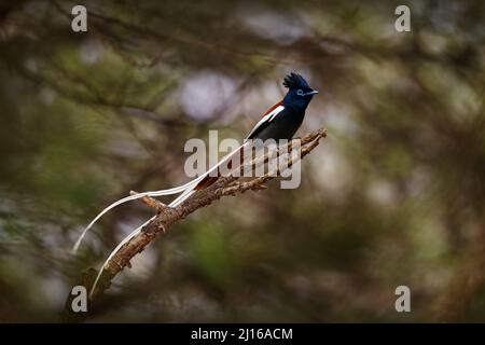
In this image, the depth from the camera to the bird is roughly 1.171 m.
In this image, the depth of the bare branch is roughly 1.079 m.
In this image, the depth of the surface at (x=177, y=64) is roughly 1.324 m.
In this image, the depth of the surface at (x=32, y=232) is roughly 1.121 m.
